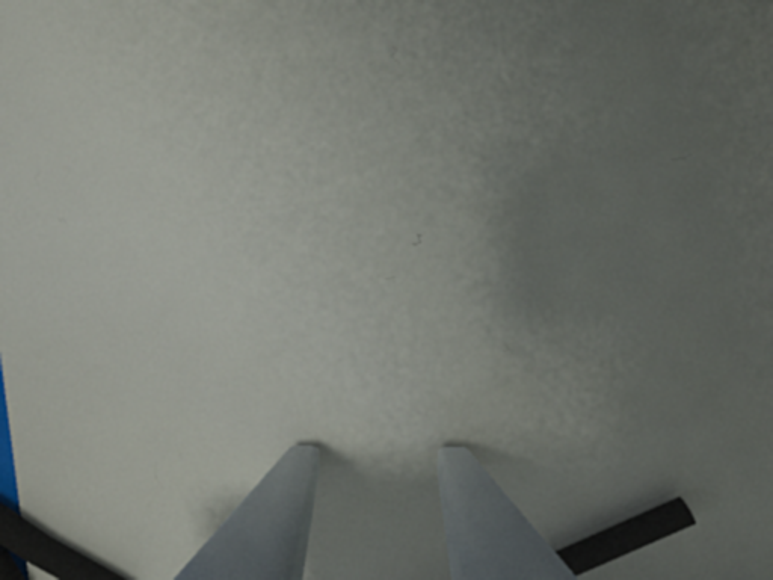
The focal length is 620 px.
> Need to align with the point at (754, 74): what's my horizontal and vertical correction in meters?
Move 0.076 m to the right and 0.084 m up to align with the point at (754, 74).
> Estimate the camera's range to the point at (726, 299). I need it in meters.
Its depth is about 0.137 m.
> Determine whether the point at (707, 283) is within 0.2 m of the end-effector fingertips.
Yes.
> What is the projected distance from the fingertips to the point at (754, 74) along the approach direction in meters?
About 0.005 m, forward only.
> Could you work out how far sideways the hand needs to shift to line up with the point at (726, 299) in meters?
Maybe 0.078 m to the right.
